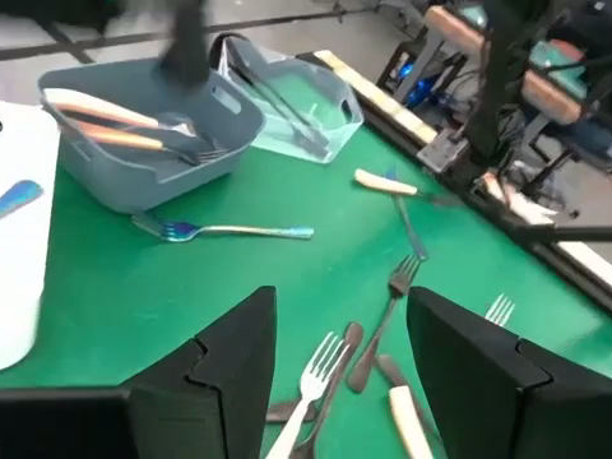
[request] the depth at the spot at pixel (115, 314)?
A) 10.6 cm
B) 5.9 cm
C) 18.9 cm
D) 33.6 cm
[reply] D
[request] Tell me the distance from the viewpoint to the spot at pixel (481, 258).
A) 62.1 cm
B) 40.9 cm
[reply] A
[request] Give me the depth of the spot at pixel (101, 356).
A) 64.0 cm
B) 31.0 cm
[reply] B
[request] The spot at pixel (561, 128) is how far from the camera?
A) 106.6 cm
B) 195.1 cm
C) 58.2 cm
[reply] B
